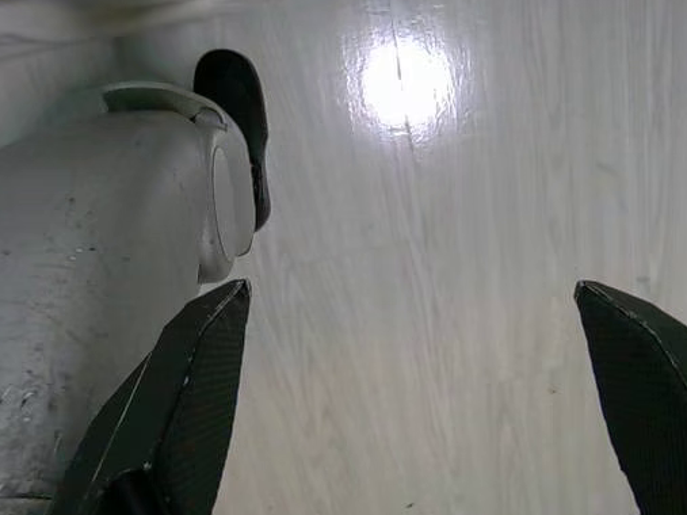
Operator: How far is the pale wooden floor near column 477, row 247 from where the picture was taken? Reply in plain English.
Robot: The pale wooden floor near column 477, row 247 sits 64.7 cm from the camera.
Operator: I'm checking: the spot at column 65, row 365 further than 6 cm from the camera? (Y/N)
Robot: Y
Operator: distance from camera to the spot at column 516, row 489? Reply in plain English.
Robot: Seen from the camera, the spot at column 516, row 489 lies at a depth of 78.2 cm.
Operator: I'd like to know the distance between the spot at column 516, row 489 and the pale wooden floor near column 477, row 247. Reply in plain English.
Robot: The distance from the spot at column 516, row 489 to the pale wooden floor near column 477, row 247 is 37.5 cm.
